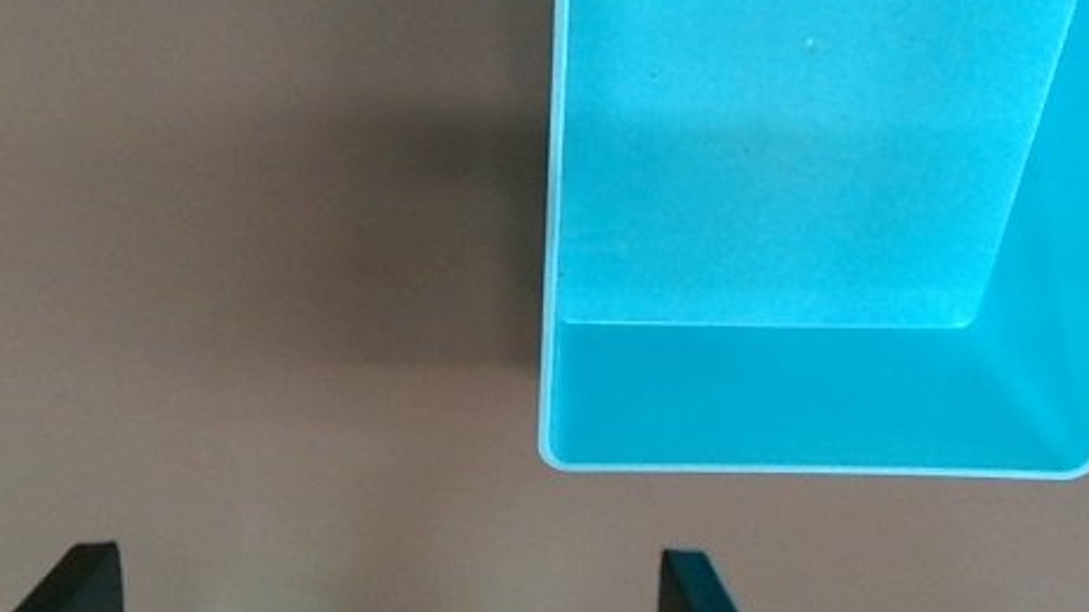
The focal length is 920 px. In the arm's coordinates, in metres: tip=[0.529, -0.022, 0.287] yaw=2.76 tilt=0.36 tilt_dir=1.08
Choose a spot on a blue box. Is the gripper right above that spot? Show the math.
Blue box: pixel (882, 60)
Spot straight below the gripper: (455, 81)
Offset right in the picture ≈ 0.194 m
Offset up in the picture ≈ 0.011 m
Picture right, in the arm's axes = (cos(yaw), sin(yaw)) = (cos(2.76), sin(2.76)) = (-0.928, 0.372)
Picture up, in the arm's axes = (-sin(yaw), cos(yaw)) = (-0.372, -0.928)
Move = offset right × picture right + offset up × picture up = 0.194 × (-0.928, 0.372) + 0.011 × (-0.372, -0.928) = (-0.184, 0.062) m
Target = tip + move = (0.529, -0.022) + (-0.184, 0.062) = (0.345, 0.040) m
Distance to move = √((-0.184)² + 0.062²) = 0.194 m
Lined up (within 0.02 m)? 0.194 ≥ 0.02, so no
